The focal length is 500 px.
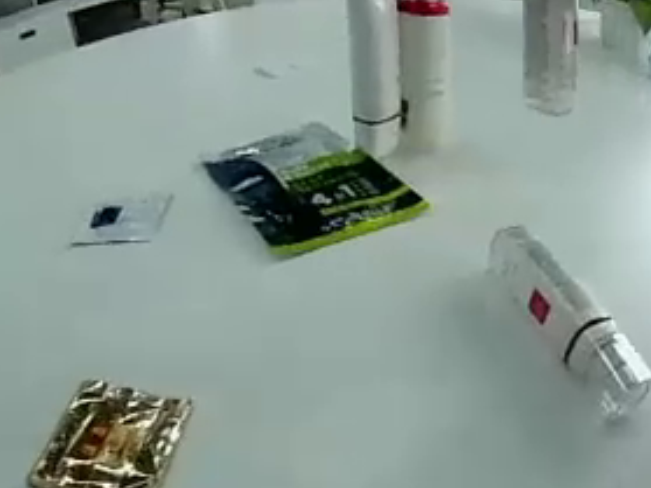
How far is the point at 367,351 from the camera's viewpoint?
0.782 ft

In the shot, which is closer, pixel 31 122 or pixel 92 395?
pixel 92 395

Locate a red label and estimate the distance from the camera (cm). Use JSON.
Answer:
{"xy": [540, 304], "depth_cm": 24.4}

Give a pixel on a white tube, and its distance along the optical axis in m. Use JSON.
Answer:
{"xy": [372, 36], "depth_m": 0.333}

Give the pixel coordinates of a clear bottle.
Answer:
(549, 12)

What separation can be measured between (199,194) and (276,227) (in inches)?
3.13

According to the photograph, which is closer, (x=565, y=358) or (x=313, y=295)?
(x=565, y=358)

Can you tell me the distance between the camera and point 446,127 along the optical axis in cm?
41.8

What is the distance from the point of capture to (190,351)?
0.24 metres

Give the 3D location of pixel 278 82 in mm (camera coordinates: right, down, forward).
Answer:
(-47, -191, 561)

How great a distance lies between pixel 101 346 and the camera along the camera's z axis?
23.8 centimetres

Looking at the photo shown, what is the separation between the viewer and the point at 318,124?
0.45m

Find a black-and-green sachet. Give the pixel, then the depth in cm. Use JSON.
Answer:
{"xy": [311, 190], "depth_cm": 35.4}

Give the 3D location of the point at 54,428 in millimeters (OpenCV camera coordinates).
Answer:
(-126, 85, 195)

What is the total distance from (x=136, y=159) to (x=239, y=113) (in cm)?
12.4

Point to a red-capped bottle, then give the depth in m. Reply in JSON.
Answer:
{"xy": [425, 47], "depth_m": 0.356}

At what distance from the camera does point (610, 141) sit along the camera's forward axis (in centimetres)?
47.3

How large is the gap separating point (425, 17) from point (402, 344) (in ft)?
0.82

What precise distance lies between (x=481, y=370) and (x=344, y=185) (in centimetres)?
17.5

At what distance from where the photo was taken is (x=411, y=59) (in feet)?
1.20

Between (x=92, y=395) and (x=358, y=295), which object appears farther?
(x=358, y=295)

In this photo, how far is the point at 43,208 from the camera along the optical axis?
360mm
